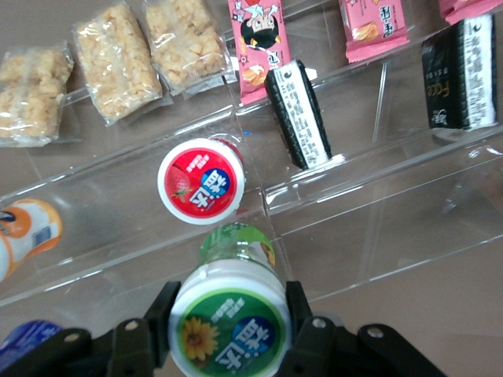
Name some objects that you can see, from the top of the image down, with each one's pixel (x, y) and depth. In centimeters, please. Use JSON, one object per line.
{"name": "pink snack packet", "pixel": [373, 27], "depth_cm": 27.0}
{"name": "pink snack packet", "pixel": [258, 29], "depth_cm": 27.0}
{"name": "wrapped crispy rice snack", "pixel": [189, 49], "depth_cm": 28.5}
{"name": "black snack packet", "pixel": [459, 60], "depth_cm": 20.4}
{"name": "wrapped crispy rice snack", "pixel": [120, 75], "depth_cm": 29.9}
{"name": "wrapped crispy rice snack", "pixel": [33, 80], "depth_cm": 30.4}
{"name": "black snack packet", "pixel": [291, 95], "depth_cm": 20.6}
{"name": "red-labelled white-capped bottle", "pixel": [200, 181], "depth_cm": 18.7}
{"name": "clear plastic tray", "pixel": [397, 193], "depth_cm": 35.9}
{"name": "orange and white bottle", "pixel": [29, 227], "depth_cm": 24.0}
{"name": "blue packaged item", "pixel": [27, 336], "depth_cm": 21.1}

